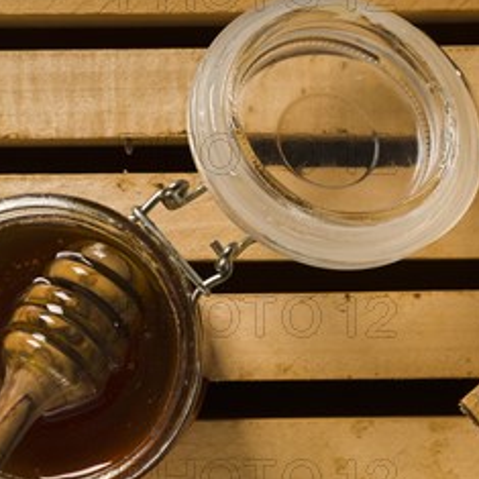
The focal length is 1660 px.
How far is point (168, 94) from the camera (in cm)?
53.0
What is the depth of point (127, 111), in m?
0.531
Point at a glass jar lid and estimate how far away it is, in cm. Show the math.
Position in the image: (335, 133)
Opposite edges: (200, 64), (469, 202)
Span in pixels = √((469 − 200)² + (202 − 64)²) = 302 px
Actual span ≈ 9.2 cm
Depth = focal length × actual span / span in pixels = 1660 × 9.2 / 302 = 50.6 cm
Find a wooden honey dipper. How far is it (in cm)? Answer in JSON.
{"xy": [35, 386], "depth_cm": 44.0}
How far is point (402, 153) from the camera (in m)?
0.509
